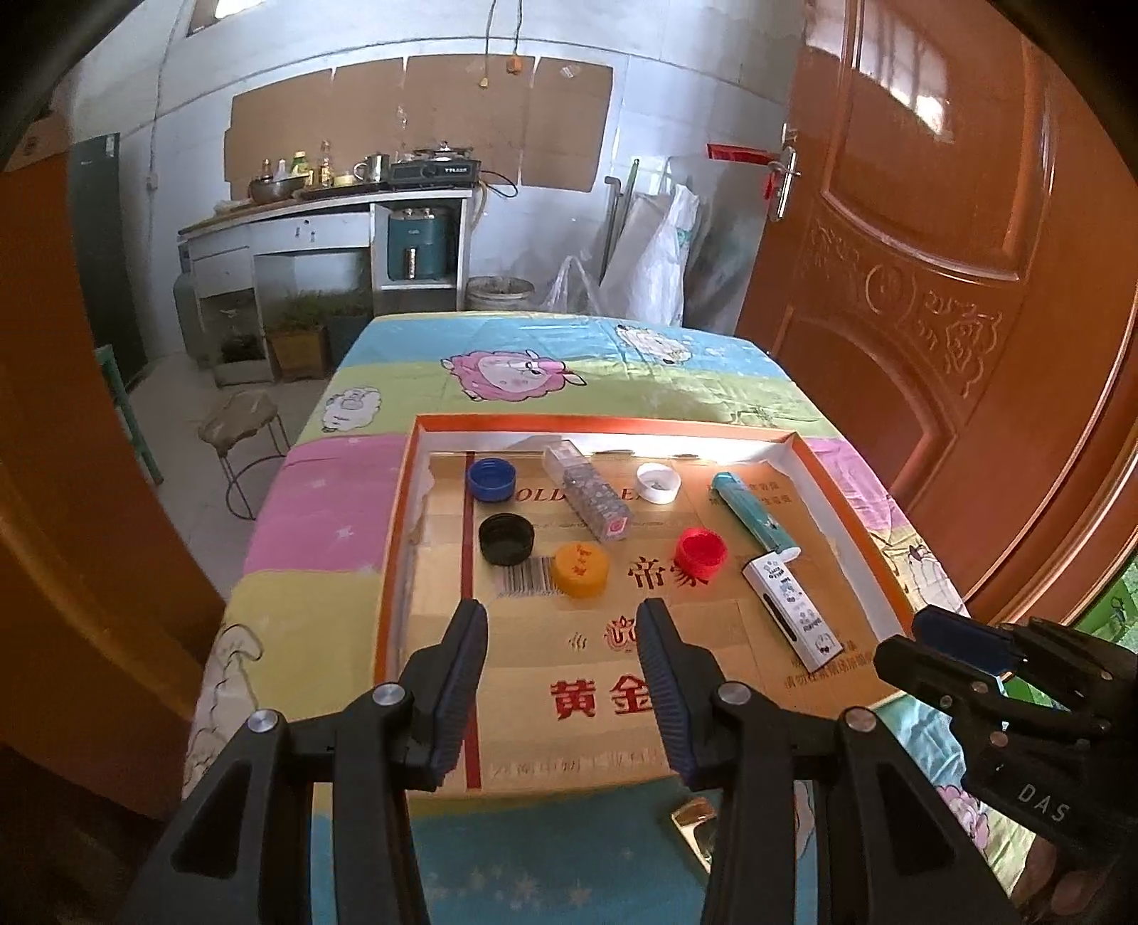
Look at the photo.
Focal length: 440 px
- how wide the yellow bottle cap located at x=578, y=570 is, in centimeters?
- 2.9 cm
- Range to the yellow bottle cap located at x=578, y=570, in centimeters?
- 21.8 cm
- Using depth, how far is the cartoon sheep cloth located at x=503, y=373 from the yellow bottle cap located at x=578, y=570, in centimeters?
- 24.4 cm
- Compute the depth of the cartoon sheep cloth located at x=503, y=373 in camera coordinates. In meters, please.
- 0.398 m
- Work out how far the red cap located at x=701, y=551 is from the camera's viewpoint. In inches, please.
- 9.8 in
